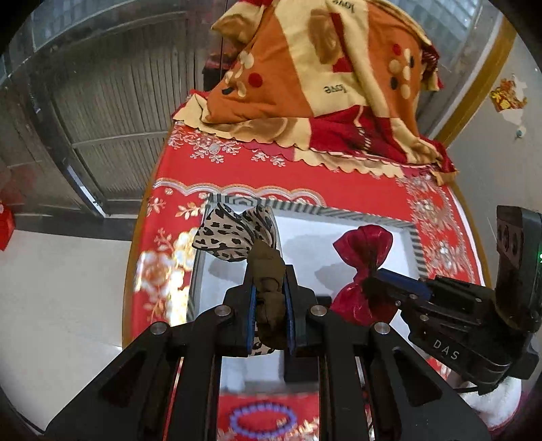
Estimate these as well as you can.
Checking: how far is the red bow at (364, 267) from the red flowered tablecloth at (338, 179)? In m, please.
approx 0.223 m
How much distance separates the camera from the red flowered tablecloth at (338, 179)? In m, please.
About 0.357 m.
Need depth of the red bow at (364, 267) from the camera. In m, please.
Maybe 0.171 m.
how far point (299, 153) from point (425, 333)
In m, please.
That's roughly 0.340 m.
